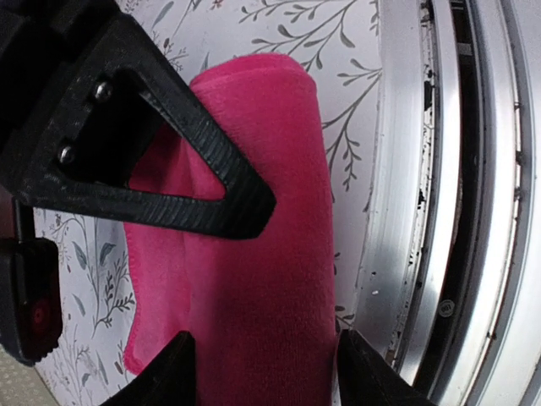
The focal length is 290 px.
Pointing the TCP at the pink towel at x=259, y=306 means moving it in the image up.
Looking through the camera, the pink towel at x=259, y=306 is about 79 mm away.
